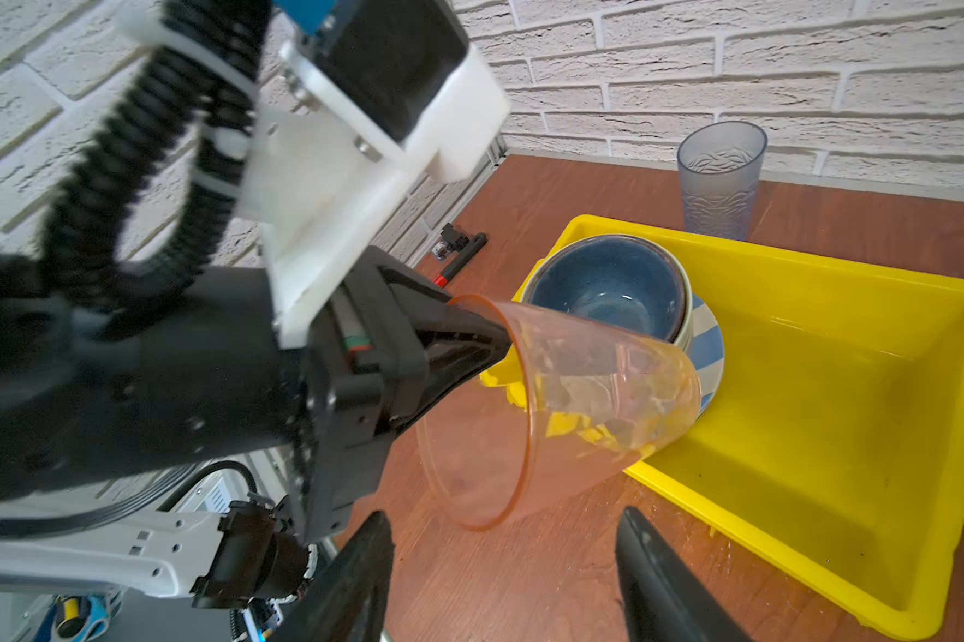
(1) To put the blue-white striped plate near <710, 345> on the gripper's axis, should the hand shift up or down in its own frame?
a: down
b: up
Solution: a
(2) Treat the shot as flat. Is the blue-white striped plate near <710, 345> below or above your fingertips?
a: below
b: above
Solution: b
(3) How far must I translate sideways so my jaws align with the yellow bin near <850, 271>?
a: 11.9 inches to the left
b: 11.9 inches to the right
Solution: b
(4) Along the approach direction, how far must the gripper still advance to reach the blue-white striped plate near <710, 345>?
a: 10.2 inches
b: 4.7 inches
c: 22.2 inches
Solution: a
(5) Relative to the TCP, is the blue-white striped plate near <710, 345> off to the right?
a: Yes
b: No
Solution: a
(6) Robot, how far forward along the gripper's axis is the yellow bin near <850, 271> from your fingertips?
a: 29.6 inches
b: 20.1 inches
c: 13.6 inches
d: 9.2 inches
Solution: d
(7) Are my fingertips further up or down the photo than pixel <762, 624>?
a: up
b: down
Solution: a
